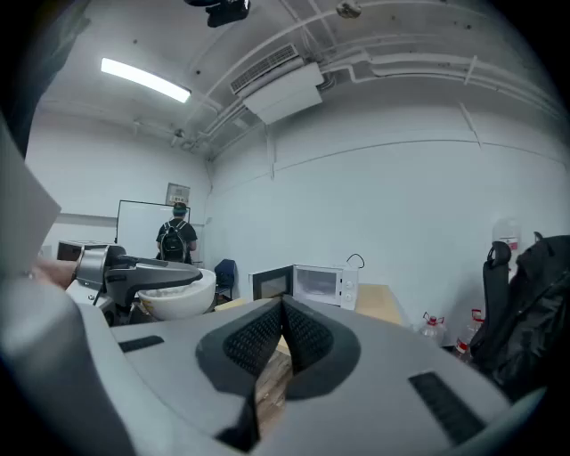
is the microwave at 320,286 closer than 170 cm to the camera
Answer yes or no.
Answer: yes
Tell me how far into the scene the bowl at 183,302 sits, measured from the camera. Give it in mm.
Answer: 100 mm
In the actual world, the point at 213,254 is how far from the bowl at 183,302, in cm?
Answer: 256.4 cm
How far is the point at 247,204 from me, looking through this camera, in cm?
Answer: 190.9 cm
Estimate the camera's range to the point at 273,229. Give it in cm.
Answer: 163.8 cm
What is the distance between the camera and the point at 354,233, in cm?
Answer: 116.9 cm
